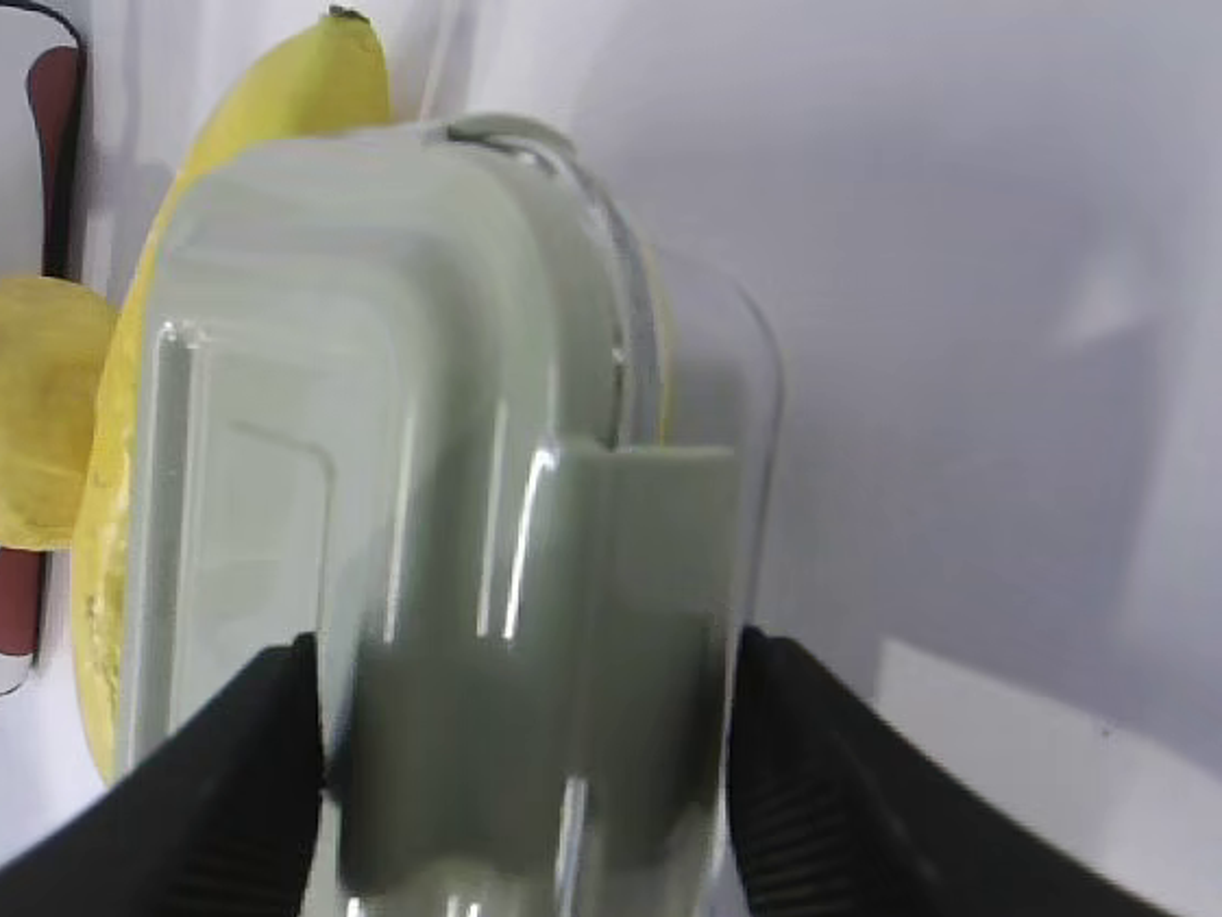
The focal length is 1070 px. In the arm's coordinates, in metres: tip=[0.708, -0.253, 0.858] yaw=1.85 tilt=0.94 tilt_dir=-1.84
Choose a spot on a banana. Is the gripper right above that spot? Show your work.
Banana: at (323, 81)
Going straight down, the gripper lands at: (519, 707)
Gap right in the image: about -0.080 m
Gap up in the image: about 0.100 m
Image right, in the arm's axes = (cos(yaw), sin(yaw)) = (cos(1.85), sin(1.85)) = (-0.276, 0.961)
Image up, in the arm's axes = (-sin(yaw), cos(yaw)) = (-0.961, -0.276)
Move = gap right * image right + gap up * image up = -0.080 * (-0.276, 0.961) + 0.100 * (-0.961, -0.276) = (-0.074, -0.104) m
Target = tip + move = (0.708, -0.253) + (-0.074, -0.104) = (0.634, -0.357) m
Length of the move = sqrt((-0.074)^2 + (-0.104)^2) = 0.128 m
Lined up (within 0.02 m)? 0.128 >= 0.02, so no
